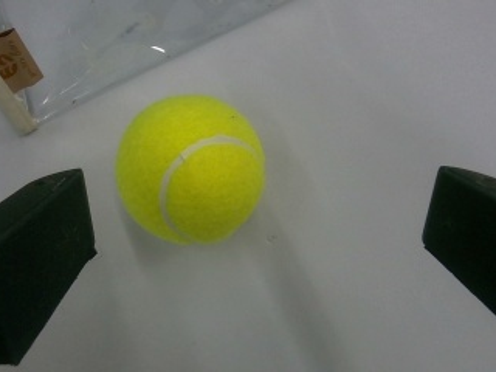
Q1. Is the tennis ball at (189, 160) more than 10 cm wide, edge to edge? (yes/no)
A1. No.

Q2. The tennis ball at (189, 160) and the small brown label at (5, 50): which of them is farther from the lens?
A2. The small brown label is more distant.

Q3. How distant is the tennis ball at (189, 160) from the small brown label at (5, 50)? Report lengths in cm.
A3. Best guess: 11.0 cm.

